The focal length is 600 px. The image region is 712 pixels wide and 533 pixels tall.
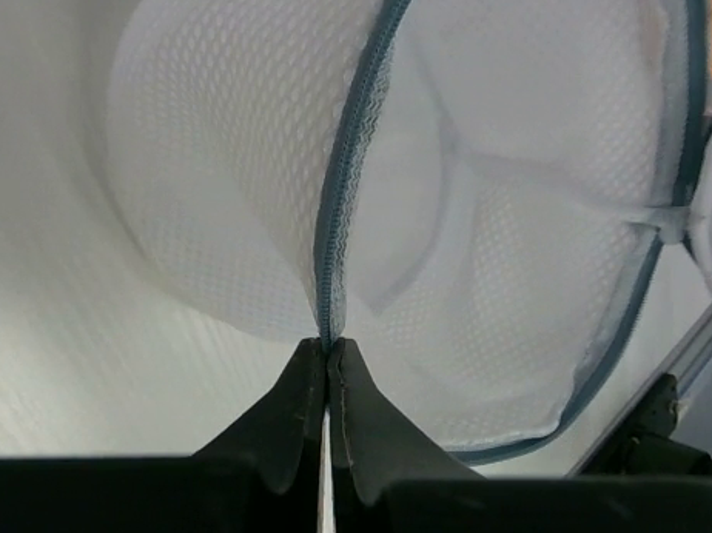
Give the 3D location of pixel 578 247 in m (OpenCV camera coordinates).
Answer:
(0.084, -0.007, 0.232)

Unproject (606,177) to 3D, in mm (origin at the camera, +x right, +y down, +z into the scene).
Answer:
(91, -32, 224)

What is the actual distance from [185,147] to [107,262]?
57mm

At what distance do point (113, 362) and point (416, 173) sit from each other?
0.473 ft

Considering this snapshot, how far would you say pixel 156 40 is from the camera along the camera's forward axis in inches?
7.39

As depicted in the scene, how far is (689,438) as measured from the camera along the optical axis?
705 millimetres

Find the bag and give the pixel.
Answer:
(500,185)

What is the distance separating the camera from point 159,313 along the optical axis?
0.239m

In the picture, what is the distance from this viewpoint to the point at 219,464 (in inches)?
1.40

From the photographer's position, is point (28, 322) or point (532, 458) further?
point (532, 458)

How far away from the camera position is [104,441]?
0.232 meters

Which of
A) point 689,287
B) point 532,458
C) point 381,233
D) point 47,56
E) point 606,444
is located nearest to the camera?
point 47,56

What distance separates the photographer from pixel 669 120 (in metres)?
0.216

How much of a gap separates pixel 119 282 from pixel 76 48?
85 mm

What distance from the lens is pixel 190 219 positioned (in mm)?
221

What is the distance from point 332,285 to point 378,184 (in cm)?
12.4

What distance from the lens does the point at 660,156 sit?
0.722 feet

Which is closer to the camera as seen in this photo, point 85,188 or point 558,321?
point 85,188
